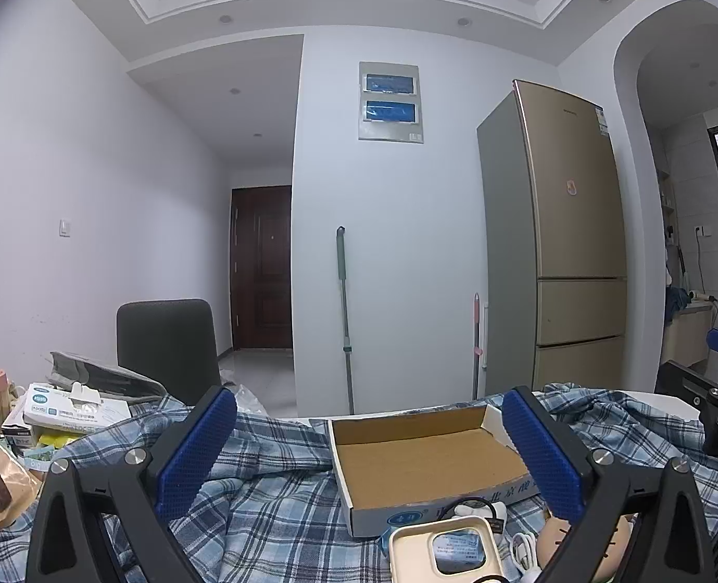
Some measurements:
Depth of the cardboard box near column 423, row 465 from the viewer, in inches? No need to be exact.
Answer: 14 in
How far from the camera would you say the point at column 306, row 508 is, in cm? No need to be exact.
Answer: 27 cm
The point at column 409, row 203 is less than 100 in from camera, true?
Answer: yes
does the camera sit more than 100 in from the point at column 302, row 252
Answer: no
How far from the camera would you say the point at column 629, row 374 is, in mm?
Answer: 1193 mm
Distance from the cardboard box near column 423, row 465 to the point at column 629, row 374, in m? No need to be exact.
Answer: 1.60 m
